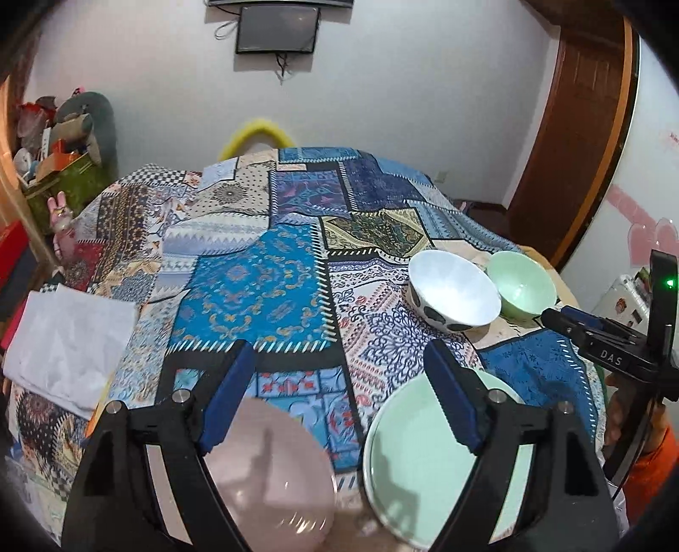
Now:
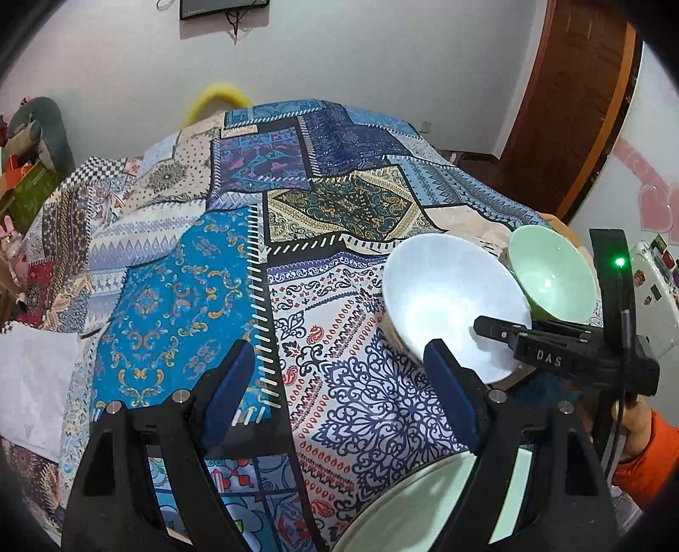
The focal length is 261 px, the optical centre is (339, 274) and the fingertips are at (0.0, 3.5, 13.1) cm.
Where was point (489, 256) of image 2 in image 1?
[477, 268]
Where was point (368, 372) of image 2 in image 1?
[393, 322]
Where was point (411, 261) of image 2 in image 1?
[425, 264]
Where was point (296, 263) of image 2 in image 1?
[347, 262]
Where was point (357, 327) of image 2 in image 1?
[387, 297]
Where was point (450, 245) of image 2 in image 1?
[450, 259]
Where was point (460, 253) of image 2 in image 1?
[458, 264]
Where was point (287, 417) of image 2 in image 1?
[341, 345]
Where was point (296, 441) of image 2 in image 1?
[348, 358]
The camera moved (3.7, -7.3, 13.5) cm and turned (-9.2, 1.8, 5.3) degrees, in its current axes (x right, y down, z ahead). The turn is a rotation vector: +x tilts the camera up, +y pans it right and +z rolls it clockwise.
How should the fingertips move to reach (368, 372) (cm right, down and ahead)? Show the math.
Same point in image 1: (393, 322)
Lens distortion: small
Without the rotation = (393, 322) rotated by (9.2, -1.8, -5.3) degrees = (386, 275)
Shift in y = 275 - 372 = -97 px
Pixels from centre = 275 - 274 = 1 px
Depth = (focal length * move down - pixels from centre * move ahead) / shift = (261 * (-7.3) - 1 * 13.5) / (-97) = (-1905.3 - 13.5) / (-97) = -1918.8 / (-97) = 19.8 cm
Right of the camera ~ 2.3 cm
Down from the camera ~ 7.9 cm
From the fingertips = (right, down, depth) - fingertips = (2.3, 7.9, 19.8) - (0.0, 3.5, 13.1) = (2.3, 4.4, 6.7) cm
Between the fingers? no
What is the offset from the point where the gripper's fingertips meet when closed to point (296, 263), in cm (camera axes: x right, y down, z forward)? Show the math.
Same point in image 1: (347, 262)
Lens distortion: small
Without the rotation = (347, 262) rotated by (9.2, -1.8, -5.3) degrees = (336, 219)
Shift in y = 219 - 263 = -44 px
Pixels from centre = 219 - 274 = -55 px
Depth = (focal length * move down - pixels from centre * move ahead) / shift = (261 * (-7.3) - (-55) * 13.5) / (-44) = (-1905.3 - (-742.5)) / (-44) = -1162.8 / (-44) = 26.4 cm
Right of the camera = (x - centre x) * depth / focal length = (296 - 339) * 26.4 / 261 = -4.3 cm
Down from the camera = (y - centre y) * depth / focal length = (263 - 274) * 26.4 / 261 = -1.1 cm
From the fingertips = (right, down, depth) - fingertips = (-4.3, -1.1, 26.4) - (0.0, 3.5, 13.1) = (-4.3, -4.6, 13.3) cm
Between the fingers? no
